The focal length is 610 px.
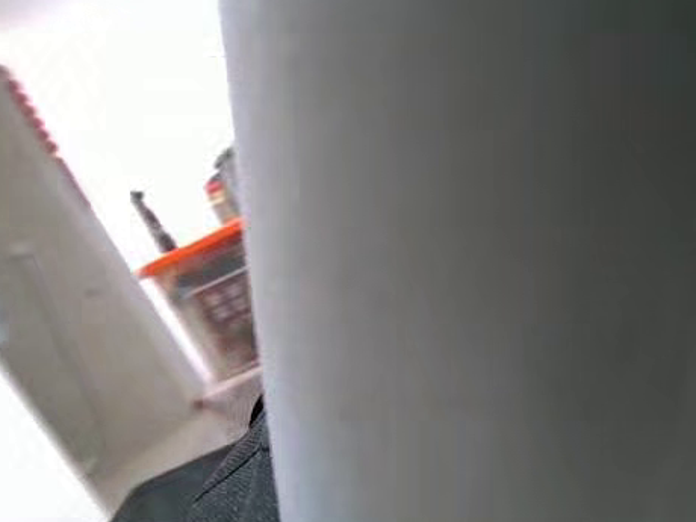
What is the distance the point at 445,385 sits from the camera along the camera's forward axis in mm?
48

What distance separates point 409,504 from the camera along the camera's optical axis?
0.172 ft

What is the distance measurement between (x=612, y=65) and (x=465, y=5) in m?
0.010

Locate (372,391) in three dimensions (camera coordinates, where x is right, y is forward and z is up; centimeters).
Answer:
(0.2, 5.1, -1.1)

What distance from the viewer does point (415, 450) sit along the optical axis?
5.1cm

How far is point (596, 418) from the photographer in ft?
0.151

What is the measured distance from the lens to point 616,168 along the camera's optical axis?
4.1 centimetres

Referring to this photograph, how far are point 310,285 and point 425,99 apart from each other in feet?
0.059

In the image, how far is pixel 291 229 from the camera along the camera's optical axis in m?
0.051

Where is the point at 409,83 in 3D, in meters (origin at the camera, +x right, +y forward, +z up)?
(0.004, 0.043, 0.012)

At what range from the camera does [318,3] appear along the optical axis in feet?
0.145

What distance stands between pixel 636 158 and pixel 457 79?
0.013 meters

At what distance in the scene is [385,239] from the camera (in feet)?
0.153

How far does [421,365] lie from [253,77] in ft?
0.086

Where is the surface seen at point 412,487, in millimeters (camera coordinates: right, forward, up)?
(6, 52, -20)

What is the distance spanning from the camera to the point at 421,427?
0.050m

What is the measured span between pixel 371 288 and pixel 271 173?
13 millimetres
